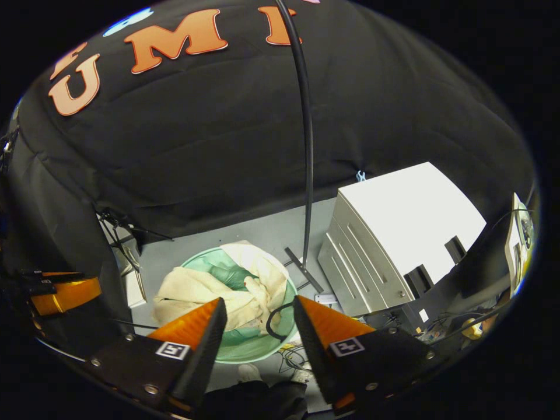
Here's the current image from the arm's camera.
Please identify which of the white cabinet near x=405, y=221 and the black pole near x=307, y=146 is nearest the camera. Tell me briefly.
The black pole is closest.

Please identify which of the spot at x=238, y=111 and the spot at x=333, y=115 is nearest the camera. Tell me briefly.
The spot at x=238, y=111 is closest.

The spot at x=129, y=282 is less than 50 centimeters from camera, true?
no

